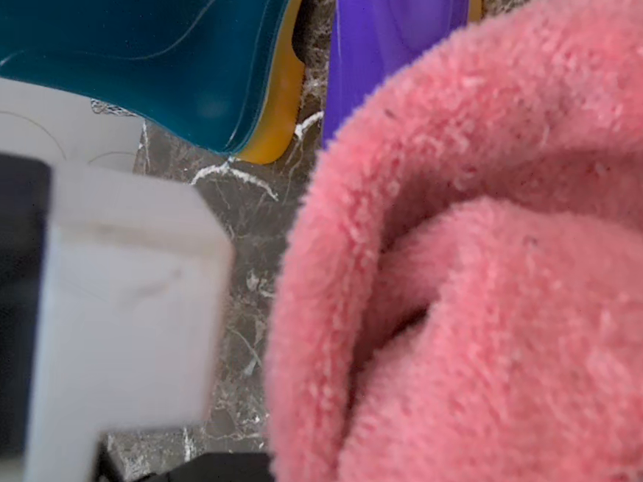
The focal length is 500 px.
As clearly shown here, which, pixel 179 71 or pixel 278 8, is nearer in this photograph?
pixel 179 71

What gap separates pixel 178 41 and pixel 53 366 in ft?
0.960

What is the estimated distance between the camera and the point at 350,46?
22.8 cm

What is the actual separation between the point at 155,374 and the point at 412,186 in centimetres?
4.4

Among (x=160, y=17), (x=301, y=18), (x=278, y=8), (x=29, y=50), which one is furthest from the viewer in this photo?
(x=301, y=18)

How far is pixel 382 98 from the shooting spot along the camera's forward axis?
79 mm

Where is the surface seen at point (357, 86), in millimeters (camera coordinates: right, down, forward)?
(19, -65, 229)

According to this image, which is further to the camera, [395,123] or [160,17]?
[160,17]

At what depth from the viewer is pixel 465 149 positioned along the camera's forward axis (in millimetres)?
77

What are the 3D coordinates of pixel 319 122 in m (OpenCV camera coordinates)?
(0.003, -0.073, 0.340)

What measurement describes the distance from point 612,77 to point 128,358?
0.263 feet

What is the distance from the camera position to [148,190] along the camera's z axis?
79mm

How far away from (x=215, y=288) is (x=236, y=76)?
0.286m

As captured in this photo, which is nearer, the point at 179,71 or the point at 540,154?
the point at 540,154

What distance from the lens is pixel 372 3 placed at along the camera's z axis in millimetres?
217

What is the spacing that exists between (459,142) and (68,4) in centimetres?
27.7

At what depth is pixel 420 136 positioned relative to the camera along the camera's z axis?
7.6 cm

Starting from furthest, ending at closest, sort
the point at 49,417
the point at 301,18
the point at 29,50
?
the point at 301,18 → the point at 29,50 → the point at 49,417

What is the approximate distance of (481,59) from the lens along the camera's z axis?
7.6 cm

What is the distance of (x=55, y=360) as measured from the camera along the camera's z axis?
0.217 feet

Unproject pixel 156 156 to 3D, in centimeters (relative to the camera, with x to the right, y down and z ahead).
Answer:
(-15.9, -8.0, 56.7)

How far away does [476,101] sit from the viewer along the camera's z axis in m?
0.075
